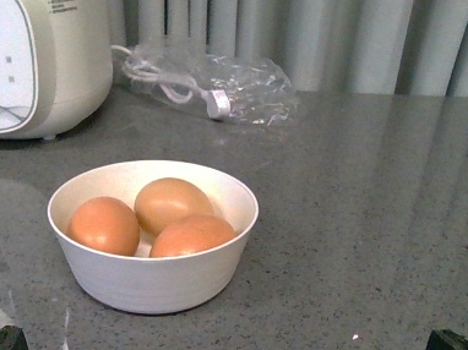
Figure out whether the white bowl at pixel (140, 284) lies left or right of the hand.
left
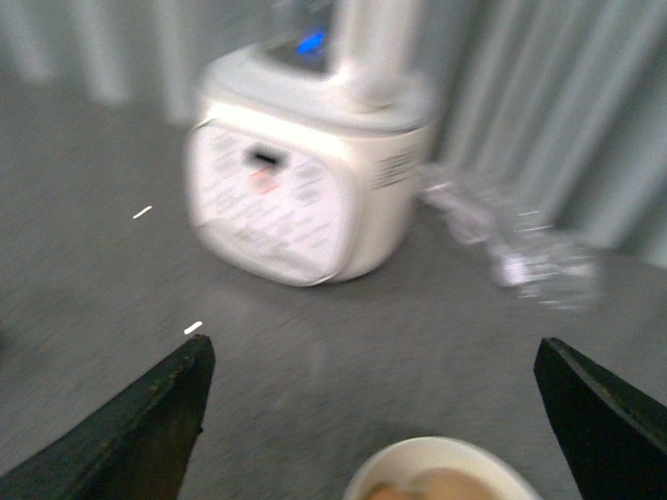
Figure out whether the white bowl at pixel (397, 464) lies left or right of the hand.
right
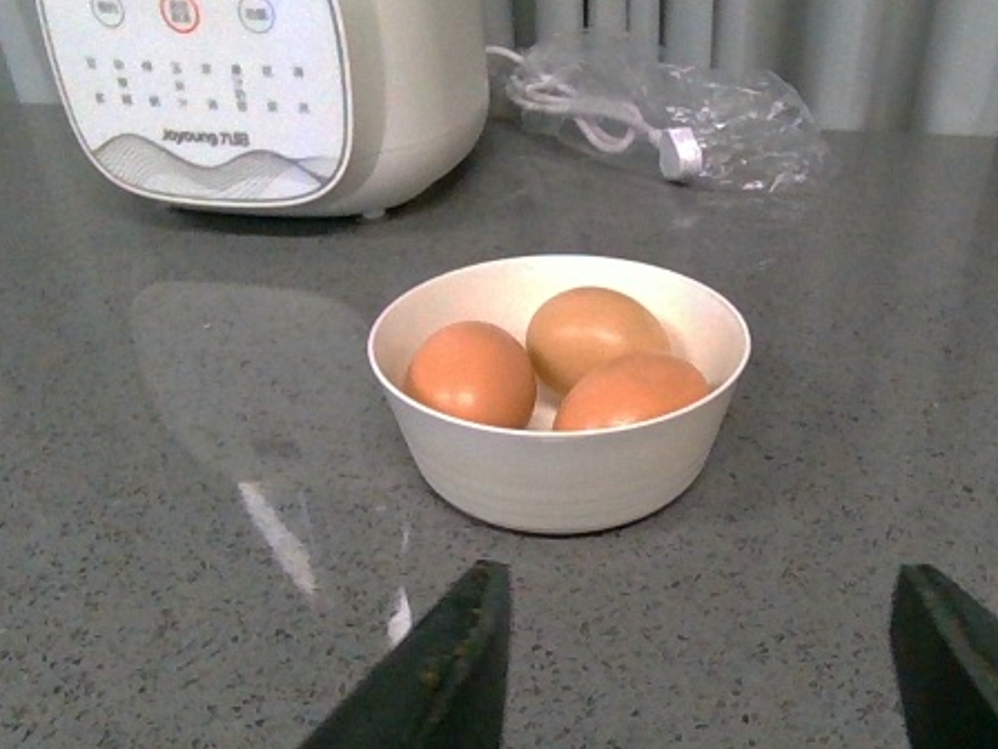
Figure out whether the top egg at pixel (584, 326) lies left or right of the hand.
left
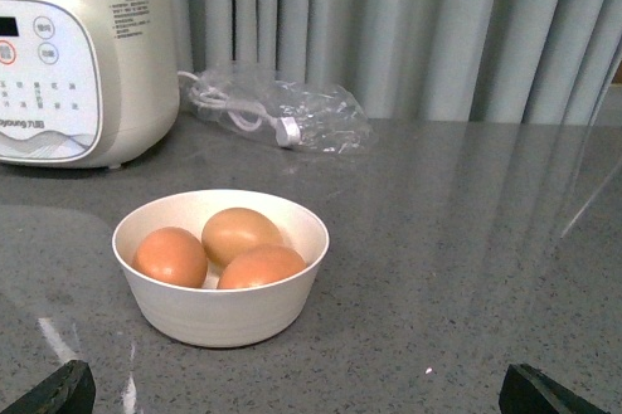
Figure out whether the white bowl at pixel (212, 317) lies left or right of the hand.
left
